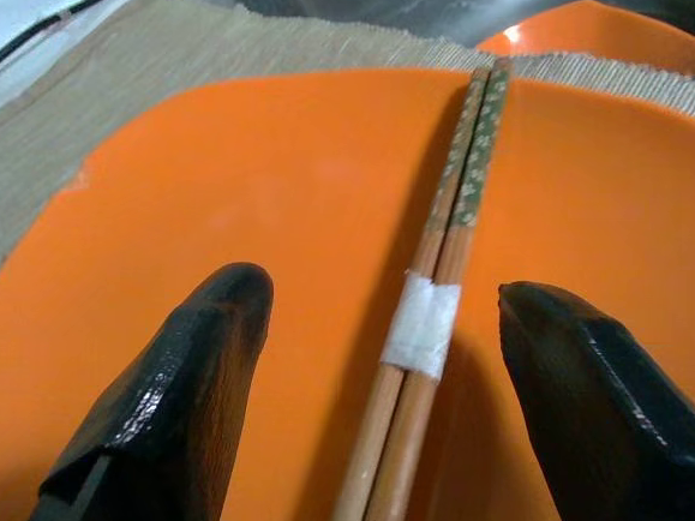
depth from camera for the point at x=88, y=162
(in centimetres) 19.7 cm
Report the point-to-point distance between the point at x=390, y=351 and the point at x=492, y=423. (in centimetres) 2.6 cm
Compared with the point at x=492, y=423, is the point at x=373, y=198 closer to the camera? no
